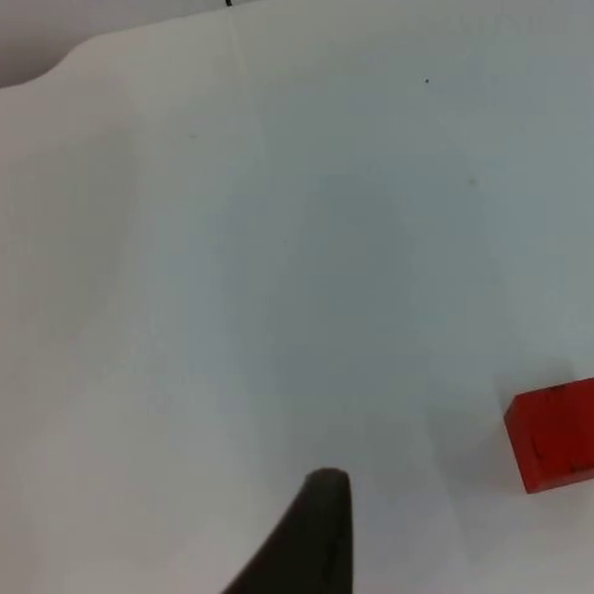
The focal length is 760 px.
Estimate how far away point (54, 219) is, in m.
0.530
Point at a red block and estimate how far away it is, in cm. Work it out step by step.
Pixel: (564, 432)
Opposite edges: (552, 386), (578, 482)
Size in pixels = sqrt((578 - 552)^2 + (482 - 386)^2) = 99 px
Physical size ≈ 5.5 cm
Depth = focal length * physical size / size in pixels = 760 * 5.5 / 99 = 42.2 cm
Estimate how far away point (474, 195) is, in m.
0.530
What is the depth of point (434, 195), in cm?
53.1
